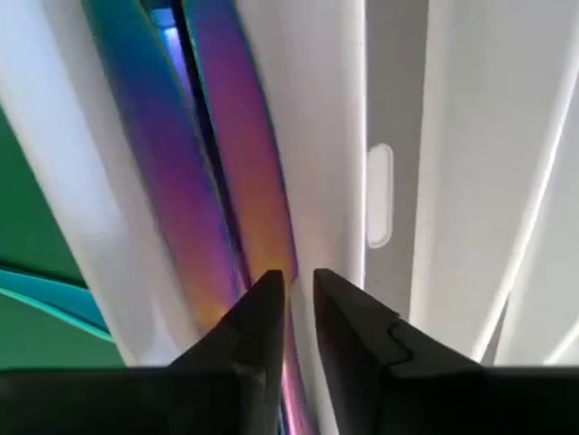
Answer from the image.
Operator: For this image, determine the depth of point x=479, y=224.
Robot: That's 6.7 inches.
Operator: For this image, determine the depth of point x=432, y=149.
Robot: That's 5.8 inches.
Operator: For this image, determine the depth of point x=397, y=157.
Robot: That's 5.8 inches.
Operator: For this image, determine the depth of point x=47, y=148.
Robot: That's 3.9 inches.
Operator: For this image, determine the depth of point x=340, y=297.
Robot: That's 3.3 inches.
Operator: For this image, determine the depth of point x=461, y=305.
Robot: That's 7.5 inches.
